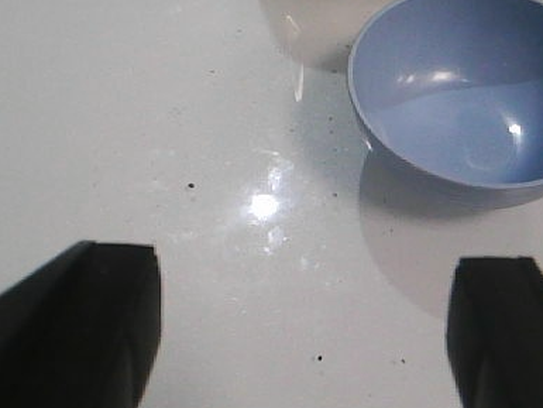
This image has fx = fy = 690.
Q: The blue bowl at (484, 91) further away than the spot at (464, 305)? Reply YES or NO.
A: YES.
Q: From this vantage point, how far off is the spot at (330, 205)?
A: Approximately 36.8 centimetres.
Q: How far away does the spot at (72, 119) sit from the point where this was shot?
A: Approximately 40.9 centimetres.
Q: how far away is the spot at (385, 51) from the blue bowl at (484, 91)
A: Approximately 6.7 centimetres.
